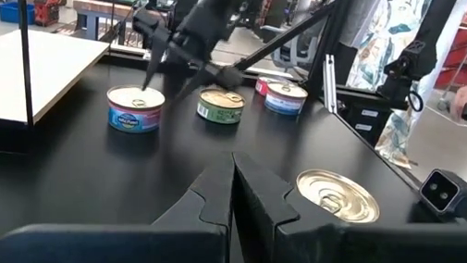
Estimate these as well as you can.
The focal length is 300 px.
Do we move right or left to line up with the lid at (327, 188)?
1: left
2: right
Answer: 2
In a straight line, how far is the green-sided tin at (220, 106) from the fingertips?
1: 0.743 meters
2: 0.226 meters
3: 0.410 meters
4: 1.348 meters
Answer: 3
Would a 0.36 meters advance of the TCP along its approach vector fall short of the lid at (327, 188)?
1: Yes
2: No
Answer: 2
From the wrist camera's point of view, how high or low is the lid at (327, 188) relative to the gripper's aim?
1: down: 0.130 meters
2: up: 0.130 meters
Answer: 1
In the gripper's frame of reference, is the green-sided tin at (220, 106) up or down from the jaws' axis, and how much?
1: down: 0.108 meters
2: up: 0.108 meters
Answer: 1
